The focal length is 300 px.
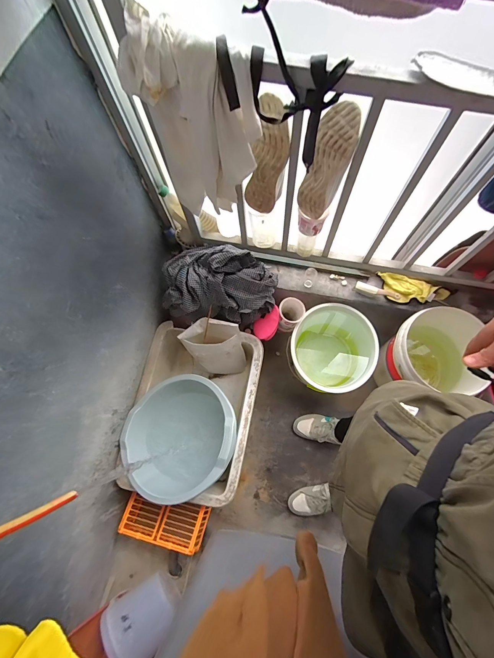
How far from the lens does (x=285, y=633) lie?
0.392 metres

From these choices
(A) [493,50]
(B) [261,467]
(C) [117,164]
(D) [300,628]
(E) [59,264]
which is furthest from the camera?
(B) [261,467]

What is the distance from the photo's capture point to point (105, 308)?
808 millimetres

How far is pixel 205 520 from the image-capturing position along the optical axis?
1012mm

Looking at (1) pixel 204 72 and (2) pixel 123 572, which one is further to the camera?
(2) pixel 123 572

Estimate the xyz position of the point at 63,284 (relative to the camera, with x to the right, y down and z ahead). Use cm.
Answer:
(-37.1, -8.7, 65.7)

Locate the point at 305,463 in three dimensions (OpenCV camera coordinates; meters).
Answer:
(0.233, 0.529, 1.124)

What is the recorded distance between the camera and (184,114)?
0.567 metres

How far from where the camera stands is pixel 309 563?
1.698 ft

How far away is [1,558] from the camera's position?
1.957 feet

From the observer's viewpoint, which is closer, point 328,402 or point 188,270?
point 188,270

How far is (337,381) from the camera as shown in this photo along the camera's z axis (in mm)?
1149

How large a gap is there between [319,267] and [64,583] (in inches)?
47.79

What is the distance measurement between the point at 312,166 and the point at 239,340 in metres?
0.569

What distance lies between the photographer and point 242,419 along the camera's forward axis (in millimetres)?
1014

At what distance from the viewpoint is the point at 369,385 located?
1.164 meters

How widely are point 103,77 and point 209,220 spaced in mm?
397

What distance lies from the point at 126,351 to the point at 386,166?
0.864 metres

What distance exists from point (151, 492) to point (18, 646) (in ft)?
1.261

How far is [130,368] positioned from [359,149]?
2.843ft

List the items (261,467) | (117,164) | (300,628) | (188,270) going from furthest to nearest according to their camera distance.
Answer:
(261,467), (188,270), (117,164), (300,628)

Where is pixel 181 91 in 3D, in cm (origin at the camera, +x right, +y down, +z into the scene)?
(-10.5, -39.2, 53.2)

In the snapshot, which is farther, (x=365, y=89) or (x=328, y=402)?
(x=328, y=402)
